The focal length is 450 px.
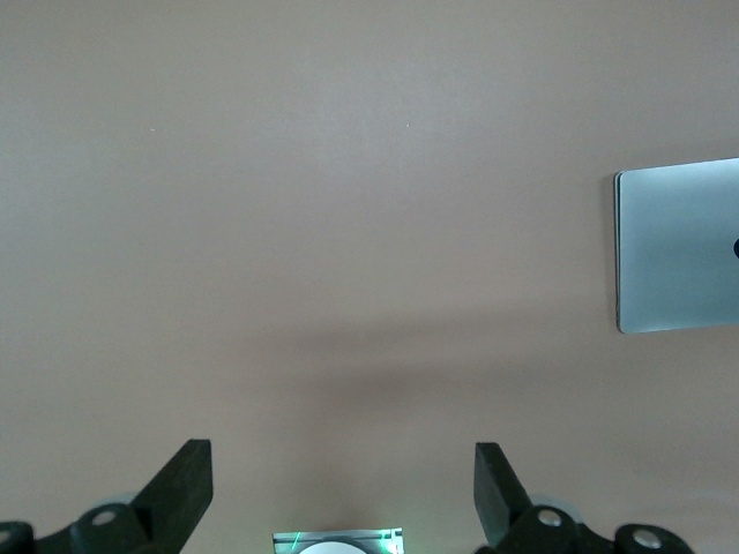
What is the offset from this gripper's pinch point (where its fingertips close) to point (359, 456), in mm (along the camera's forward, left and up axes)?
(473, 9, -187)

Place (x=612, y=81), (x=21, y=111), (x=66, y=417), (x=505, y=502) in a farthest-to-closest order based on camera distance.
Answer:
(x=66, y=417)
(x=21, y=111)
(x=612, y=81)
(x=505, y=502)

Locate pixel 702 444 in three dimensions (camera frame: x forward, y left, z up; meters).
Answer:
(0.608, -0.452, -0.223)

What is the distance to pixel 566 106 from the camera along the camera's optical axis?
0.545 meters

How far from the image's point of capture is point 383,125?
1.834ft

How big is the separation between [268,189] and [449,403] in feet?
1.237

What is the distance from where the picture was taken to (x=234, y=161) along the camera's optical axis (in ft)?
1.889

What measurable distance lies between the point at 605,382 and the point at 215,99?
0.633 metres

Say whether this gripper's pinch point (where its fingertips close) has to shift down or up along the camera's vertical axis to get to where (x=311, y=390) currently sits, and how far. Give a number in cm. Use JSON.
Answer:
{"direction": "down", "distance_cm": 8.9}

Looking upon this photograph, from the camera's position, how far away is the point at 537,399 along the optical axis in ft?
1.999

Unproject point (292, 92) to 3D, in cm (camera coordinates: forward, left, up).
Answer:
(55.8, 10.1, 23.7)

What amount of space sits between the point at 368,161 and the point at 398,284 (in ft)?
0.537

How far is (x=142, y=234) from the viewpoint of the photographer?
0.598 m

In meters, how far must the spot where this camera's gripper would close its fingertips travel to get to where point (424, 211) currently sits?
0.445

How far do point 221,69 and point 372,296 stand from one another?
345 mm

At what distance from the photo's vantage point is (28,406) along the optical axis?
650 mm

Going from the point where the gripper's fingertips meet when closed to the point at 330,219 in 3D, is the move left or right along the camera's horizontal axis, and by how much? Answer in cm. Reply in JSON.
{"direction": "left", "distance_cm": 4.5}

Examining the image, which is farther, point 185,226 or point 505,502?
point 185,226

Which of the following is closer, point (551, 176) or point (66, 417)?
point (551, 176)

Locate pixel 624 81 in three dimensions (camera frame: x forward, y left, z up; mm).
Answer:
(537, -304, 243)

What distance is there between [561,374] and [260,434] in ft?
1.406

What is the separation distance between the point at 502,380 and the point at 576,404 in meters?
0.107

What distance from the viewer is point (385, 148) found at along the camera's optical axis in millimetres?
564

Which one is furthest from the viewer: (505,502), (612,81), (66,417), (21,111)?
(66,417)

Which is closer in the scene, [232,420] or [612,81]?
[612,81]

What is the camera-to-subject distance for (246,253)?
23.45 inches

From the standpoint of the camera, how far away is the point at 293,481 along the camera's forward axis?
25.57 inches
